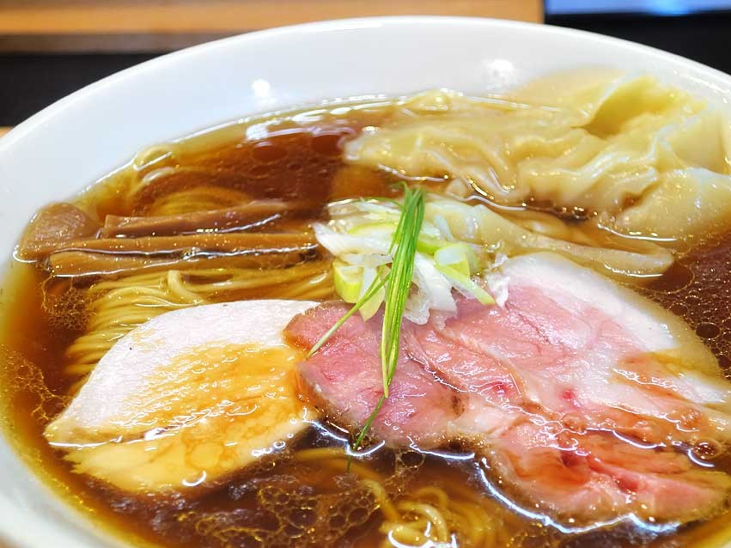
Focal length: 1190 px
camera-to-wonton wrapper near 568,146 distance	304 mm
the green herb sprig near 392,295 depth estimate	237 mm
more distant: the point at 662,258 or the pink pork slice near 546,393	The point at 662,258
